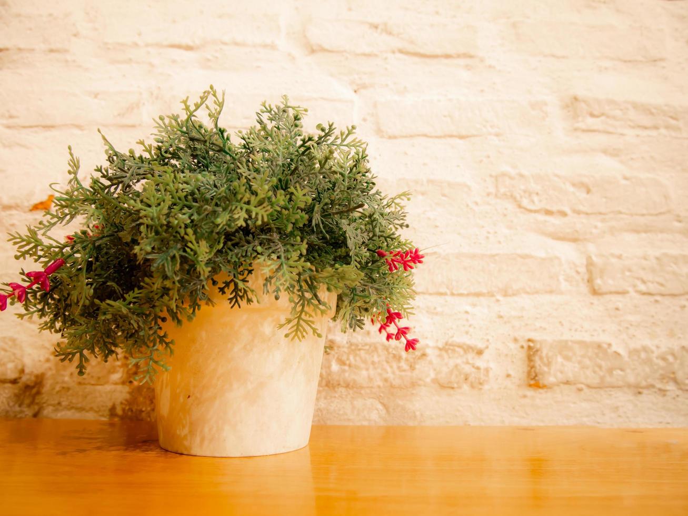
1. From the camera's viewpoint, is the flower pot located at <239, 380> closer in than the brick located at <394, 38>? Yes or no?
Yes
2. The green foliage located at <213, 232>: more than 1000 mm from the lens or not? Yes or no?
No
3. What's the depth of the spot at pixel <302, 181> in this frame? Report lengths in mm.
587 mm
